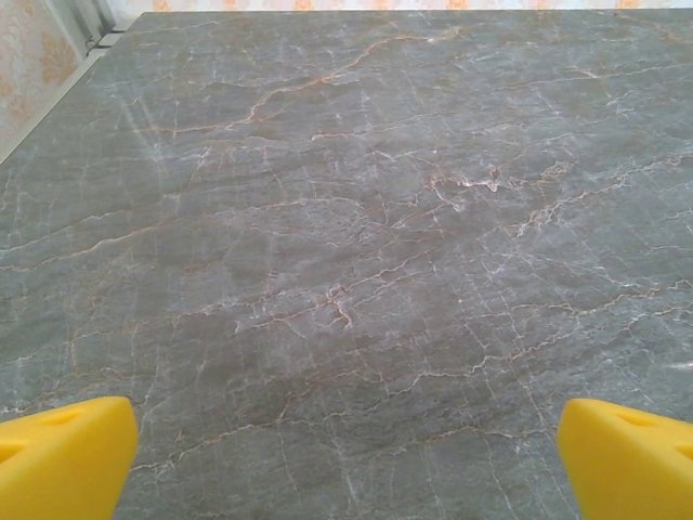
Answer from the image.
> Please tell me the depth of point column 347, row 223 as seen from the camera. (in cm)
about 22.0cm
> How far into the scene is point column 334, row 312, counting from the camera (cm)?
about 18.9cm
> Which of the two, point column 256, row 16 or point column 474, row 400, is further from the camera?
point column 256, row 16
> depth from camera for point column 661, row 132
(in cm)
about 24.9cm
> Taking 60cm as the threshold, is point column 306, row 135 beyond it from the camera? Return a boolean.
false
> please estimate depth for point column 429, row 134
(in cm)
about 26.0cm
